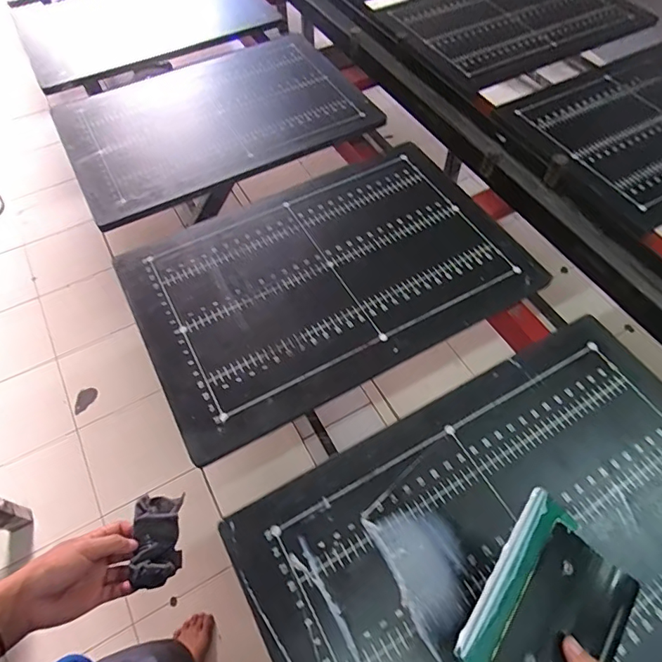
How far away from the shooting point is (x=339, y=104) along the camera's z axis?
101.4cm

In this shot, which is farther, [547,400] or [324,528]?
[547,400]

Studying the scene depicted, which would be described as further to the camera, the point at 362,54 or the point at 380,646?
the point at 362,54

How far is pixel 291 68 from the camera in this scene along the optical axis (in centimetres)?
109.9

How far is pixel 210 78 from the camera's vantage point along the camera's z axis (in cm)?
115.1

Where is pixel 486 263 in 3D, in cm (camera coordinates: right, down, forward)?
(25.3, -11.0, 77.2)

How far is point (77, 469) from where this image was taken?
1689mm

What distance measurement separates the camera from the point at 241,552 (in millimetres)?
550

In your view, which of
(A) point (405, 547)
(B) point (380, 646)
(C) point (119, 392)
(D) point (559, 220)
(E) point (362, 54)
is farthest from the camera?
(C) point (119, 392)

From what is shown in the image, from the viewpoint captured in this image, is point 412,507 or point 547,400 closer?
point 412,507

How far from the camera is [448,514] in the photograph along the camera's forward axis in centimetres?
56.7

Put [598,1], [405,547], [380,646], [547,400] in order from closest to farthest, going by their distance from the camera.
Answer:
[380,646] → [405,547] → [547,400] → [598,1]

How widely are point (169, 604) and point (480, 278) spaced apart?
1235mm

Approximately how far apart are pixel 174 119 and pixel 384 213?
0.554m

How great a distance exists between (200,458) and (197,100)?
2.908 feet

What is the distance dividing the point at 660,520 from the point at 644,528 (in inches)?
0.98

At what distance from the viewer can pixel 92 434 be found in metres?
1.699

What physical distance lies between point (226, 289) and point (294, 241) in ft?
0.478

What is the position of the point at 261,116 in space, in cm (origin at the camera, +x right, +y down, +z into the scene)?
(-14.8, -45.5, 100.6)

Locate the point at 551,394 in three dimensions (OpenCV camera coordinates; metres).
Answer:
(0.300, 0.087, 0.645)

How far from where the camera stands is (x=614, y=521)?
1.838ft

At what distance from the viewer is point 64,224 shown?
230.3 cm

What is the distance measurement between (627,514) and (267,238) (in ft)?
2.124
